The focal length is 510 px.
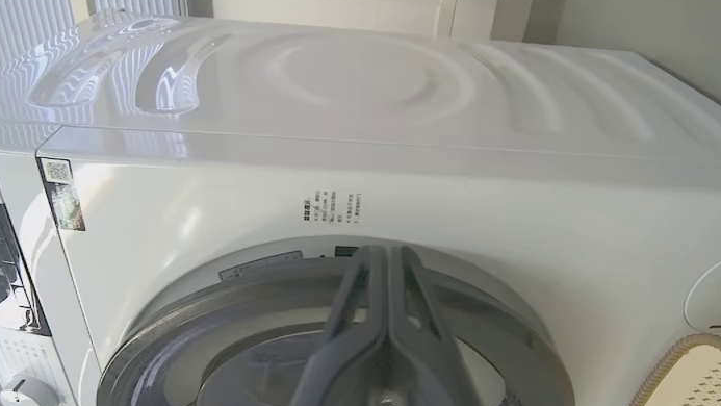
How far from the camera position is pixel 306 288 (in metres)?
0.39

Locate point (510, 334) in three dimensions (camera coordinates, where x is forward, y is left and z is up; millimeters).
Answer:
(400, -118, -103)

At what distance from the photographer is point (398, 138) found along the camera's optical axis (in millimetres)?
422

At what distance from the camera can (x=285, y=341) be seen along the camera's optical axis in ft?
1.49

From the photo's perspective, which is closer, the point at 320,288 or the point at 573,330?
the point at 320,288

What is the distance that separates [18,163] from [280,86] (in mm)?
229

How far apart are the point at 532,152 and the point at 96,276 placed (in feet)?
1.24

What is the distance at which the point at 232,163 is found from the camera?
379 mm

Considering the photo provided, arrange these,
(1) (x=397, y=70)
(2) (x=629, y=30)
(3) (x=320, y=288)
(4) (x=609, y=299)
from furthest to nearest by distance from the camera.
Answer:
(2) (x=629, y=30), (1) (x=397, y=70), (4) (x=609, y=299), (3) (x=320, y=288)

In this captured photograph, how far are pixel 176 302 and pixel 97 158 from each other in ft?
0.41

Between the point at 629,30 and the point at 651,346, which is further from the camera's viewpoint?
the point at 629,30

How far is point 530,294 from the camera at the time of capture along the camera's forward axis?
0.45 m

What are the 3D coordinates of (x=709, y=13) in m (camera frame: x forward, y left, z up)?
(0.585, -0.425, 0.231)

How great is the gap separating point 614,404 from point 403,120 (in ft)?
1.25

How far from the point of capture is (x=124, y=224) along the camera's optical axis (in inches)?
15.72

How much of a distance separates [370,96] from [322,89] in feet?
0.16

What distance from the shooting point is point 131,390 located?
1.429ft

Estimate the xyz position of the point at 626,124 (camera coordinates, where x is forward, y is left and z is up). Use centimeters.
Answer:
(47.7, -25.7, 7.6)

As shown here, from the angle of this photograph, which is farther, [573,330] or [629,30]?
[629,30]

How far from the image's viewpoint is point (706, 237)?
1.356 feet

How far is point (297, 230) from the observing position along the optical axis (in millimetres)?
408

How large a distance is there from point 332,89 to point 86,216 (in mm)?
245

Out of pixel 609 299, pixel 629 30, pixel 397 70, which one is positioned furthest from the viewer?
pixel 629 30
